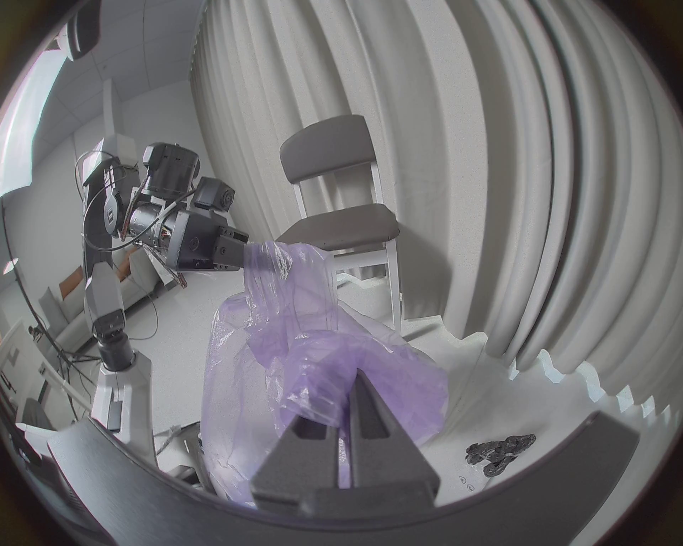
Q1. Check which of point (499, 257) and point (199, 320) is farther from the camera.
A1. Point (199, 320)

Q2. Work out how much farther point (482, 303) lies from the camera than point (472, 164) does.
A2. Roughly 15.9 centimetres

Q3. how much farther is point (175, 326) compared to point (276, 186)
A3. Roughly 19.7 centimetres

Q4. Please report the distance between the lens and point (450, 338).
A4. Roughly 59.5 centimetres

